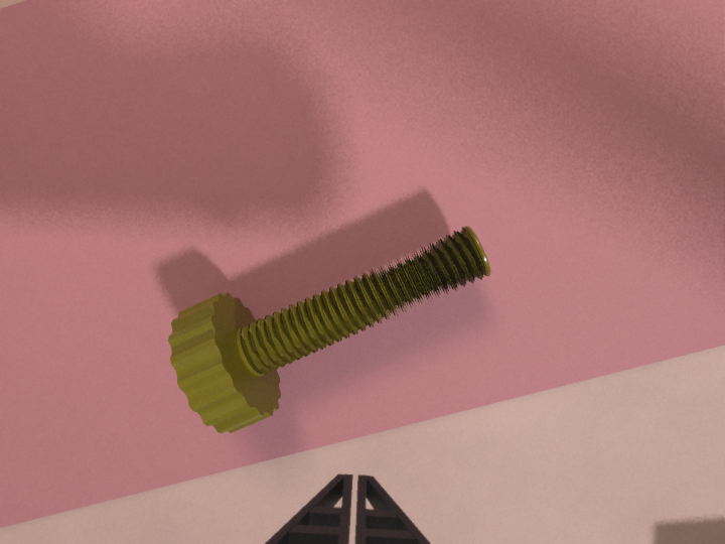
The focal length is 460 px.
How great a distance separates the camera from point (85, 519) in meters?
0.211

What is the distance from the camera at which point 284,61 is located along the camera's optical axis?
17.0cm

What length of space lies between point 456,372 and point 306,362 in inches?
2.51

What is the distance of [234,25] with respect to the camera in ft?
0.551

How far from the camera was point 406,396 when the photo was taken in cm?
19.7

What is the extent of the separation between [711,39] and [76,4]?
0.232 meters

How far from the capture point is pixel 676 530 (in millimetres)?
212

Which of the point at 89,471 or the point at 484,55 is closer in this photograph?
the point at 484,55

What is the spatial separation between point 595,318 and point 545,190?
5.8cm

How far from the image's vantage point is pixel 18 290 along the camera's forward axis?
0.188 m

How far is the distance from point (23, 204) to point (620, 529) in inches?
11.53

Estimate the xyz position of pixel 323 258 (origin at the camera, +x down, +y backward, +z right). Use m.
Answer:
(-0.005, -0.185, -0.016)

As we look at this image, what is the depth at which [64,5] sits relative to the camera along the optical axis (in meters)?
0.167

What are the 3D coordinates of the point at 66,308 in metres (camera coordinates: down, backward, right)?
(0.015, -0.190, -0.122)

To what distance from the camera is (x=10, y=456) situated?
0.668 ft

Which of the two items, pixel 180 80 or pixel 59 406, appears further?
pixel 59 406

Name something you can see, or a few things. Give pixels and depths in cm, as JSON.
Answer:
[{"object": "bolt", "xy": [243, 354], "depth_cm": 15.9}]

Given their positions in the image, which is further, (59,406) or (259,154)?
(59,406)
